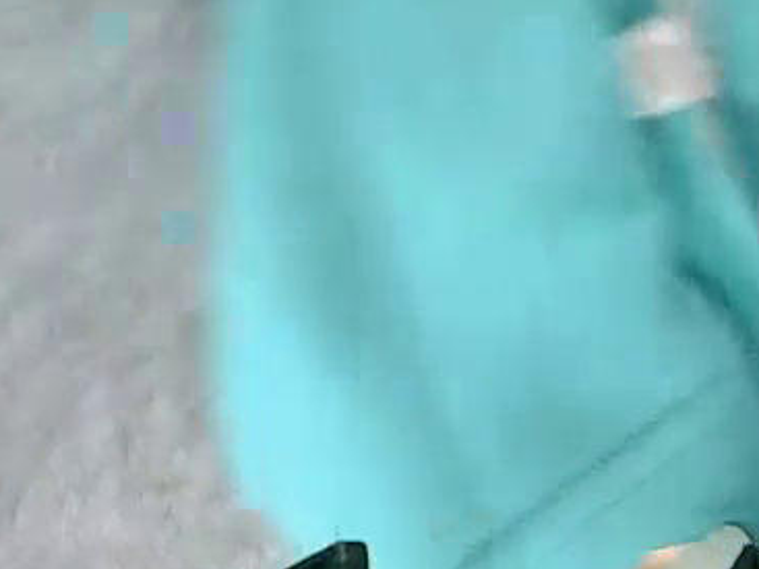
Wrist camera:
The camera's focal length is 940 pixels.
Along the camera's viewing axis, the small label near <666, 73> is 17 cm out.
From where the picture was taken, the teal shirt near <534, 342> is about 20 cm away.
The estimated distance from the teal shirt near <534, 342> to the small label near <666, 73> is 6 cm.
